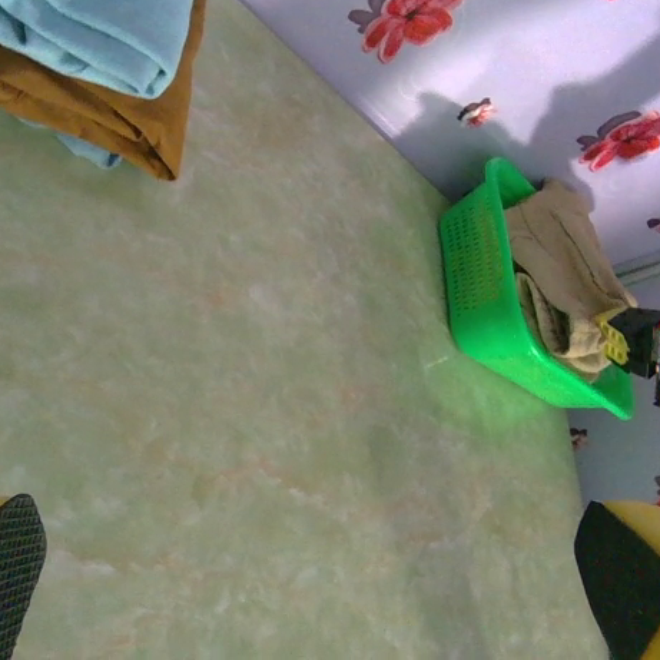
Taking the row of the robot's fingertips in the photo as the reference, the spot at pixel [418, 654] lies below it.
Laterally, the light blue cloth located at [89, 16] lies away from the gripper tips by 0.12 meters to the left.
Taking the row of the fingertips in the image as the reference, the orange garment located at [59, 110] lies above it.
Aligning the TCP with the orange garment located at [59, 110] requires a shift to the left.
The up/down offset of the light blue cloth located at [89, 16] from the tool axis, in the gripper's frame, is 0.07 meters up.
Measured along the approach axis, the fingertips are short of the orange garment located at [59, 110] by 0.26 meters.
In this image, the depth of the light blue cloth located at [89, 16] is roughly 0.28 meters.
